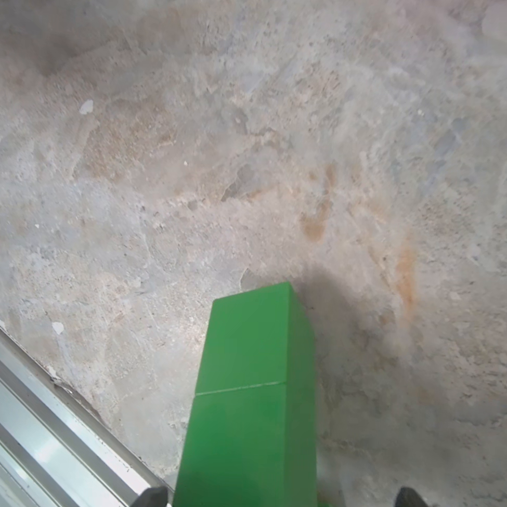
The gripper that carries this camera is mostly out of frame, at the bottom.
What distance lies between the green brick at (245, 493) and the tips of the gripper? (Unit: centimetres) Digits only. 1.2
